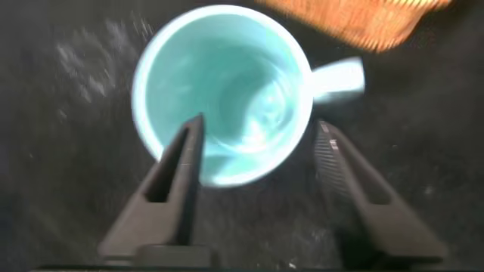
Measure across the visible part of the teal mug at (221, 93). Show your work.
Physical size: about 7.9 cm
Endpoints: (142, 56), (303, 132)
Size in pixels = sqrt((303 - 142)^2 + (132 - 56)^2) = 178 px
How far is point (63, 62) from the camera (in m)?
0.243
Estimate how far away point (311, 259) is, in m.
0.187
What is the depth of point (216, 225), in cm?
20.3
